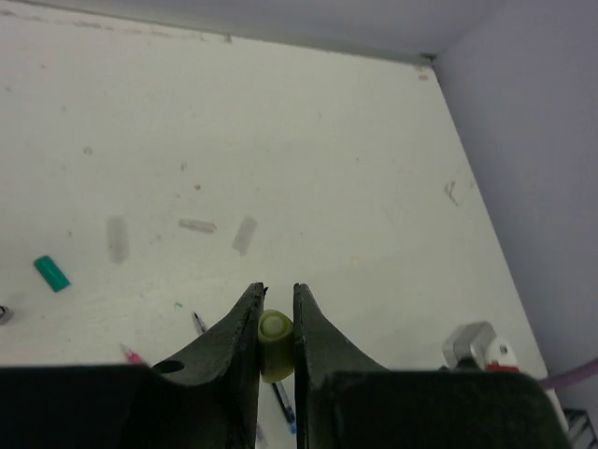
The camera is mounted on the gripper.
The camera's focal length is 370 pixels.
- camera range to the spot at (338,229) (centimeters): 48.0
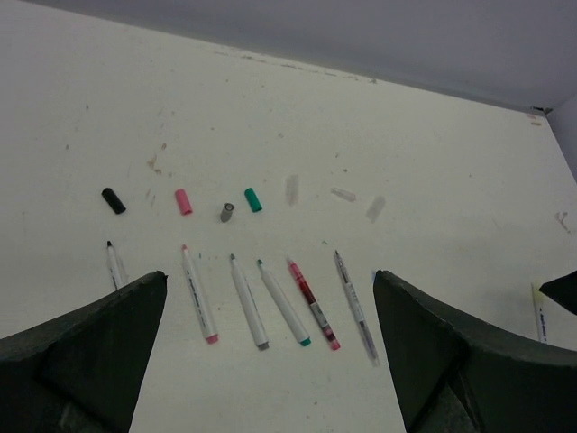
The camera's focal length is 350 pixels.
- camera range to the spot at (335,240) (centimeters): 46.8
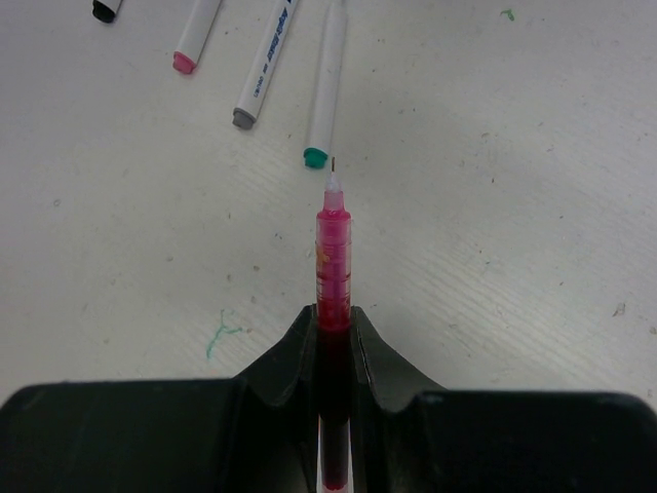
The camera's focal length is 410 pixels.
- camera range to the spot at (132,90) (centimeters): 24.4
